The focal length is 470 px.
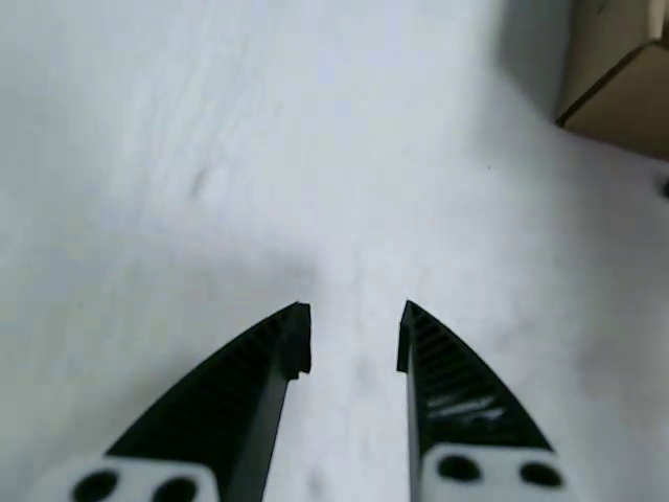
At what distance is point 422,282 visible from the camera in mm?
170

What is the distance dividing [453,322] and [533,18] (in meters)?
0.142

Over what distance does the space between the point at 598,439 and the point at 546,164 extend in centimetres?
10.2

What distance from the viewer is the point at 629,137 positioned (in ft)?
0.592

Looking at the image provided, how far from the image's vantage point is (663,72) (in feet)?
0.485

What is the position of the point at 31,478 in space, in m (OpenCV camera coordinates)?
(-0.091, 0.068, 0.141)

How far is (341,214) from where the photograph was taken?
0.570ft

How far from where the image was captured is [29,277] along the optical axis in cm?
15.6

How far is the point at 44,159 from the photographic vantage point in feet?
0.551

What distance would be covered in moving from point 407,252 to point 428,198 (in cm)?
2.4

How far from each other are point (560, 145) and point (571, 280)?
0.056 meters

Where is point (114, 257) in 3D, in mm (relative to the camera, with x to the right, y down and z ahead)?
(-75, 2, 161)

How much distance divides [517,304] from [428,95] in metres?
0.090

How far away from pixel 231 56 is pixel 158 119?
3.9 centimetres

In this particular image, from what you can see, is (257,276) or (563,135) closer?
(257,276)

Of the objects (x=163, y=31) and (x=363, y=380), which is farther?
(x=163, y=31)

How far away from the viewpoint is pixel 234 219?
169 millimetres

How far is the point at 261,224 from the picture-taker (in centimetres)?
17.0

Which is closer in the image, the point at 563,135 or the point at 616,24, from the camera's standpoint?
the point at 616,24

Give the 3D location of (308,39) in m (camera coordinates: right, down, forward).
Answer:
(-0.011, -0.086, 0.194)

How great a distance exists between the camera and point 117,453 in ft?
0.260
